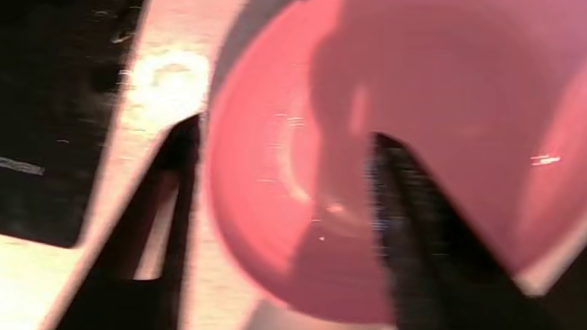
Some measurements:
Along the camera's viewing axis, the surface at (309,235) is 11.1 inches out.
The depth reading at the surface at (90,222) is 9.7 inches.
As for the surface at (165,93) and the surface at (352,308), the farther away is the surface at (352,308).
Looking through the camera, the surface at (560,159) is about 11.0 inches away.
